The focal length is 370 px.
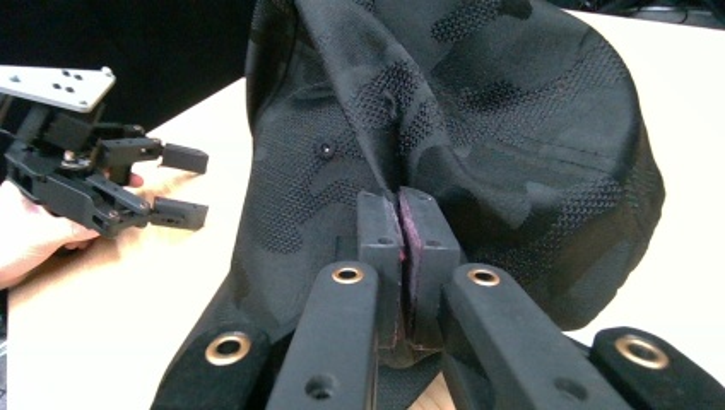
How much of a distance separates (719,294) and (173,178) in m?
0.424

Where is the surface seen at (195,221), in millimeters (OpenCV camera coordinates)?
(-137, 14, 306)

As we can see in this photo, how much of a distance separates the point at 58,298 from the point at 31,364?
5.4 cm

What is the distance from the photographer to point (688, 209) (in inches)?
8.80

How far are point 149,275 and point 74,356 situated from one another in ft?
0.230

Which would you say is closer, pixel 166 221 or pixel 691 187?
pixel 691 187

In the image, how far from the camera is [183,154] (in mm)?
349

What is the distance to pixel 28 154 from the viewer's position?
25.4 centimetres

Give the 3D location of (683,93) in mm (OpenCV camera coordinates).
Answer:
(249, -87, 286)

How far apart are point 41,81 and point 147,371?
0.206m

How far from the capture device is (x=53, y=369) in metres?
0.258

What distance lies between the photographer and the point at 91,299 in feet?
0.964

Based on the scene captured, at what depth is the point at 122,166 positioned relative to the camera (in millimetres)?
315

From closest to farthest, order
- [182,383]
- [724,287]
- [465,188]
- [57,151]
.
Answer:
[182,383] → [465,188] → [724,287] → [57,151]

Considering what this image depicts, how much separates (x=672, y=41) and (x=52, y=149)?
0.516 m

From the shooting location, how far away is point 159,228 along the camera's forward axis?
330 millimetres

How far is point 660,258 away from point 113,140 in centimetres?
39.5

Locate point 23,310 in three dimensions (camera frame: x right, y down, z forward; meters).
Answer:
(-0.277, 0.086, 0.302)

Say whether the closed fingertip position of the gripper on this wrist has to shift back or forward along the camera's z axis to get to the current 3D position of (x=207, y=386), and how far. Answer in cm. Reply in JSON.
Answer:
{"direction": "back", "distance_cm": 6.3}

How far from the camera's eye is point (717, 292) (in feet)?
0.619

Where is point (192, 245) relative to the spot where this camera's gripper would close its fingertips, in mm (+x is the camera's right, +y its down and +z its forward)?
(-148, 27, 193)

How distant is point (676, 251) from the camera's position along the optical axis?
0.681 feet

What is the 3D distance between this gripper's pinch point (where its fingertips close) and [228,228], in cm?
22.7

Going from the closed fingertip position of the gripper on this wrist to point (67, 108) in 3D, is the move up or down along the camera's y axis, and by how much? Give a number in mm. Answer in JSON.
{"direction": "up", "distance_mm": 73}

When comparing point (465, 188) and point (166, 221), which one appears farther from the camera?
point (166, 221)

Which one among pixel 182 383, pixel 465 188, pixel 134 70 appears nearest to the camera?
pixel 182 383

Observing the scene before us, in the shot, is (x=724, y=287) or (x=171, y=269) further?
(x=171, y=269)
